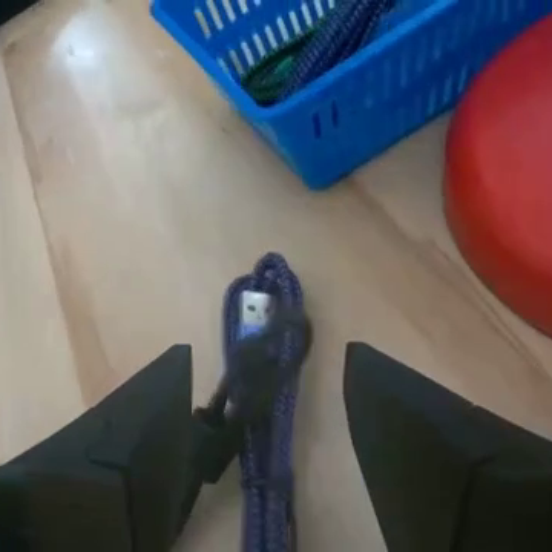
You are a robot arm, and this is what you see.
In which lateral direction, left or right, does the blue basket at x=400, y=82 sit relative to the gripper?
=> right
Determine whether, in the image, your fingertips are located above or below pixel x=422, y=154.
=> below
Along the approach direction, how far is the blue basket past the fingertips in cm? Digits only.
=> 9.4
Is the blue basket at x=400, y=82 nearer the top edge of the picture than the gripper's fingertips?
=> yes
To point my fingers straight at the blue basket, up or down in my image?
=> up
